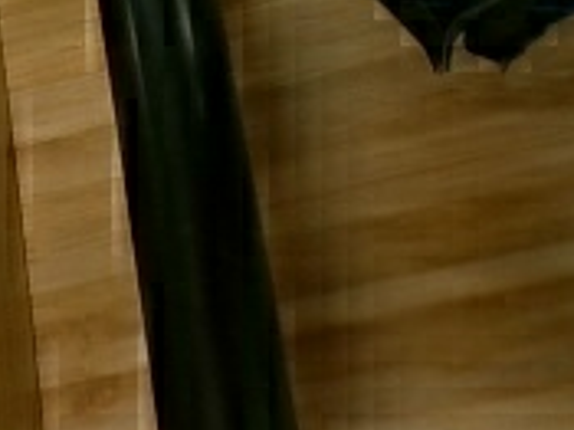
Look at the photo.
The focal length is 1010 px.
**How far from the camera would you say the black bar at (208, 270) is? Report lengths in centimetres.**
16.1 cm

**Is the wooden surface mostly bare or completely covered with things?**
Mostly bare

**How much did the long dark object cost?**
The photo doesn't show what it cost, so I can't tell.

**How far does the black bar at (208, 270) sit from point (519, 182)? Report lengths in centimetres.**
9.0 cm

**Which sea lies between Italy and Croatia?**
The Adriatic Sea lies between Italy and Croatia.

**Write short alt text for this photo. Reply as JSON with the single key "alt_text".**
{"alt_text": "A long black object lying across a brown wood-grain surface, with part of another dark shape at the top edge."}

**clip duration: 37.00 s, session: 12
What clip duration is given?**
The clip duration given is 37.00 s.

